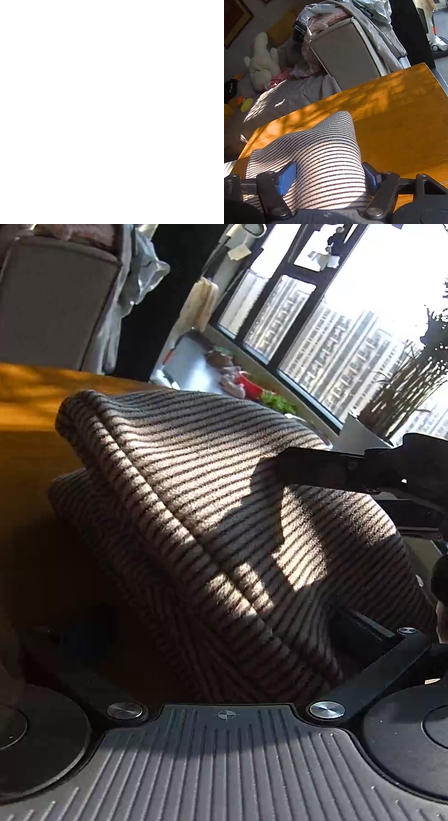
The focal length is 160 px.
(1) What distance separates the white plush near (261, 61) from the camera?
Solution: 140.6 centimeters
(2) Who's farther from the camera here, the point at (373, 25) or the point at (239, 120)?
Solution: the point at (239, 120)
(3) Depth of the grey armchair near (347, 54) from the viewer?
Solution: 70.1 centimeters
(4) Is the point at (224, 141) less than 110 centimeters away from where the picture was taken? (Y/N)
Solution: N
